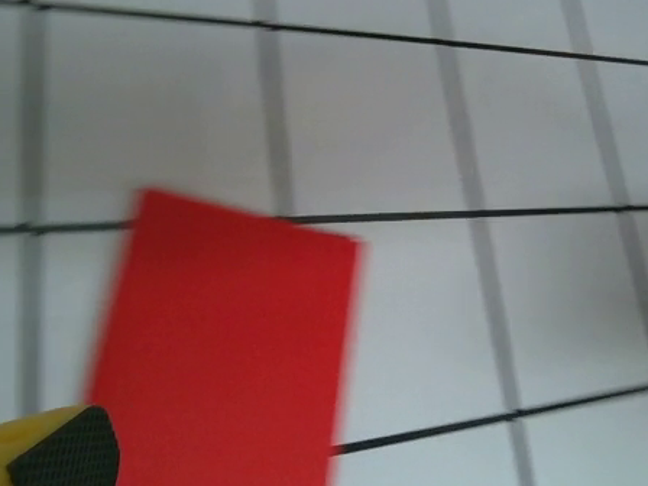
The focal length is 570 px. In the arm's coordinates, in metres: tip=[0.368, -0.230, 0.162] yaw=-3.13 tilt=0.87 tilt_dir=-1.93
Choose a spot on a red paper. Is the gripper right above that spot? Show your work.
Red paper: at (216, 381)
Spot straight below the gripper: (238, 428)
Error right in the image ≈ -0.011 m
Error up in the image ≈ 0.017 m
Image right, in the arm's axes = (cos(yaw), sin(yaw)) = (cos(-3.13), sin(-3.13)) = (-1.000, -0.012)
Image up, in the arm's axes = (-sin(yaw), cos(yaw)) = (0.012, -1.000)
Move = error right × image right + error up × image up = -0.011 × (-1.000, -0.012) + 0.017 × (0.012, -1.000) = (0.011, -0.017) m
Target = tip + move = (0.368, -0.230) + (0.011, -0.017) = (0.379, -0.247) m
Length of the move = √(0.011² + (-0.017)²) = 0.02025 m
Lined up (within 0.02 m)? 0.02025 ≥ 0.02, so no
